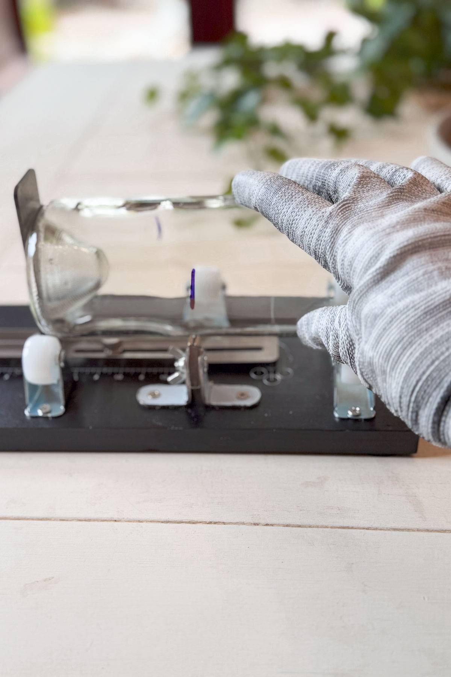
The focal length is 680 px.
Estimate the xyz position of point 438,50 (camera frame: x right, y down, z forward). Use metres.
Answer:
(0.36, -0.48, 1.14)

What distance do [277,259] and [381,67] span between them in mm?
681

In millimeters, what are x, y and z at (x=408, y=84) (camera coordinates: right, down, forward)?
(289, -401, 1073)

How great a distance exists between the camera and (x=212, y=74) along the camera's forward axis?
3.68 ft

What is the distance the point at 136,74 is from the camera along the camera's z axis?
4.08 feet

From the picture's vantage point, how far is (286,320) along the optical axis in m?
0.46

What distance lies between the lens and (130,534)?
361 millimetres

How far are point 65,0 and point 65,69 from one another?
1.68ft

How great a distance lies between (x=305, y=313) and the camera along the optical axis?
17.6 inches

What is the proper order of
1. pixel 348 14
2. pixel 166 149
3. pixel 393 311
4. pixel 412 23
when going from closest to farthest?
pixel 393 311 → pixel 166 149 → pixel 412 23 → pixel 348 14

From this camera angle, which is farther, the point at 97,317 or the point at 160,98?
the point at 160,98

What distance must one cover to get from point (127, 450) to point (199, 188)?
0.47m

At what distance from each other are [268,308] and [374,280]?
0.18 m

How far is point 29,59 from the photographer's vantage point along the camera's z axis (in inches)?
60.9

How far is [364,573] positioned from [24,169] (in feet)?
2.27

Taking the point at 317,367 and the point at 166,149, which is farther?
the point at 166,149

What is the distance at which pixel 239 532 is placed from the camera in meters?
0.36

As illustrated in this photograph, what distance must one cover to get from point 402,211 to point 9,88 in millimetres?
1062

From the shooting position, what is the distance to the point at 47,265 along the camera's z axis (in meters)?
0.41

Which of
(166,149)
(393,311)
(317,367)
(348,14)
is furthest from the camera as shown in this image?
(348,14)

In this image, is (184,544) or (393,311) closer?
(393,311)

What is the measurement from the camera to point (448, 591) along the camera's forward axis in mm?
328

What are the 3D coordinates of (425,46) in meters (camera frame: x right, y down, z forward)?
(0.33, -0.48, 1.11)
